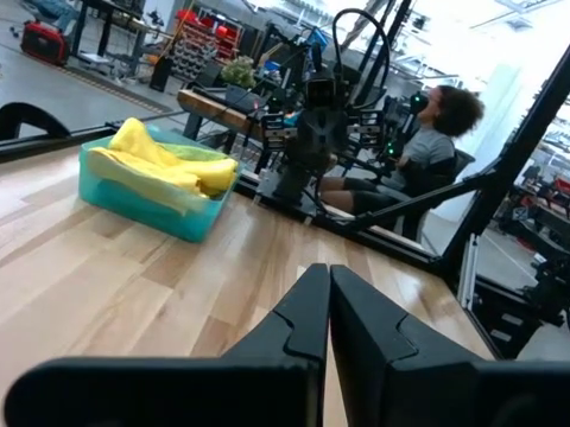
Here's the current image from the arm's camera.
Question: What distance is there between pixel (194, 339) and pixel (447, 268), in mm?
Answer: 591

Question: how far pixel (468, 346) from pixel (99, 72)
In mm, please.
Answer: 5478

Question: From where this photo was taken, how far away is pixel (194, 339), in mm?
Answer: 353

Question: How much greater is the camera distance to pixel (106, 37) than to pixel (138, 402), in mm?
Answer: 4896

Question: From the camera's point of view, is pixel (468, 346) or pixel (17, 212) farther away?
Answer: pixel (468, 346)

